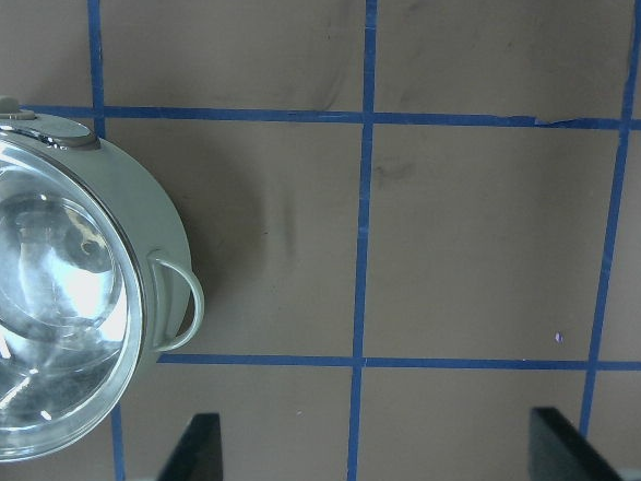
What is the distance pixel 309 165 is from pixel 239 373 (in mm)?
218

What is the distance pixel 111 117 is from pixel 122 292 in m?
0.160

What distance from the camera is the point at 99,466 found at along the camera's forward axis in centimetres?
53.6

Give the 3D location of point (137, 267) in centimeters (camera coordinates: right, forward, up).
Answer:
(-12.5, 34.9, -1.8)

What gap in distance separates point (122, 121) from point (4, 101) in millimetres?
101

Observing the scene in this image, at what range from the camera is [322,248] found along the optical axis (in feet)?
1.577

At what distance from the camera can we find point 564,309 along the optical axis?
0.488m

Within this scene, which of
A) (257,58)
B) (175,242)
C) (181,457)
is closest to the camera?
(181,457)

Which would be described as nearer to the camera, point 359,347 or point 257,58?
point 257,58

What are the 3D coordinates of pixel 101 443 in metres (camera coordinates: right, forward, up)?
(-0.226, 0.530, -0.209)

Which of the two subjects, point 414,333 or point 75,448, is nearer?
point 414,333

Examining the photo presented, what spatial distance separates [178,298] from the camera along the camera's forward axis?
0.406 m

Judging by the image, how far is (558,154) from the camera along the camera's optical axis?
0.456 meters

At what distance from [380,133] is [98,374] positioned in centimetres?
30.7

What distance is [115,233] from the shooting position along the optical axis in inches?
13.48

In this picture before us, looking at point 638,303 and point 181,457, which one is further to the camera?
point 638,303

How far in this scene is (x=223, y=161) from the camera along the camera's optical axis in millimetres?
465

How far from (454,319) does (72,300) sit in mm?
347

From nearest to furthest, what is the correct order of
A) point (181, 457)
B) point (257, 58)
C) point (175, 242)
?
1. point (181, 457)
2. point (175, 242)
3. point (257, 58)

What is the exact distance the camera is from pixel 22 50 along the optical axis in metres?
0.448

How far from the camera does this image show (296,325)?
498mm

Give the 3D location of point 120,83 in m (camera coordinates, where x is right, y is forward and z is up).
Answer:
(-0.178, 0.452, 0.140)

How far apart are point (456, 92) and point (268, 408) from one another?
35.7cm
